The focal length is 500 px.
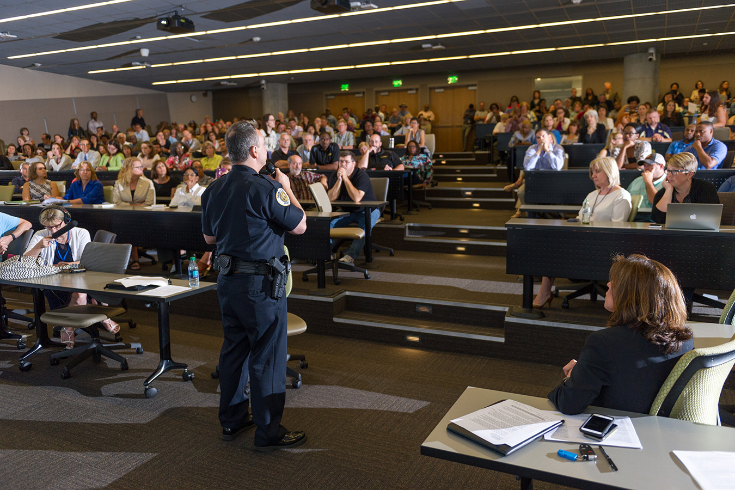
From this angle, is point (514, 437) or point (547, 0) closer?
point (514, 437)

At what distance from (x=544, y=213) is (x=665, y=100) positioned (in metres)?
6.15

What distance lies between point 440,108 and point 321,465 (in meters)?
15.1

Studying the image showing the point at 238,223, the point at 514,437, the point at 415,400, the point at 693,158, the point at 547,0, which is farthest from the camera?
the point at 547,0

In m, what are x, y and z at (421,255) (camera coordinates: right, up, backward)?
(0.63, -0.12, -5.87)

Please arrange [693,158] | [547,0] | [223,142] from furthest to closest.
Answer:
[223,142] > [547,0] > [693,158]

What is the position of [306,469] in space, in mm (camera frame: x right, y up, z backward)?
(-289, -1070, -2402)

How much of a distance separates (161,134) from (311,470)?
10555 millimetres

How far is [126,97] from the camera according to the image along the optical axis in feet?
55.0

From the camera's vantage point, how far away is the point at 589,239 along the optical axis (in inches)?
136

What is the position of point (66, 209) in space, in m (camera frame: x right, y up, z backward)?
(-3.37, 0.40, -5.64)

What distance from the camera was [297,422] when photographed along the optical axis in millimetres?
2865

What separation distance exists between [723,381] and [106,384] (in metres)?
3.48

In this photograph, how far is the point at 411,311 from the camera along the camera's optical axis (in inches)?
168

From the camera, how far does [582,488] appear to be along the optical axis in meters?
1.25

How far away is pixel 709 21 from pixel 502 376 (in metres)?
9.71

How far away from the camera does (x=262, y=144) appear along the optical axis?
2533 mm

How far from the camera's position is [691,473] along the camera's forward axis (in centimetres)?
121

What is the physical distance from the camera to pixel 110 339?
4332mm

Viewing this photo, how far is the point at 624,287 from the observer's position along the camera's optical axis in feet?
5.31

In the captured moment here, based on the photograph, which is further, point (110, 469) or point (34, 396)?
point (34, 396)

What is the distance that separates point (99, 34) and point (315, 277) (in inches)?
314
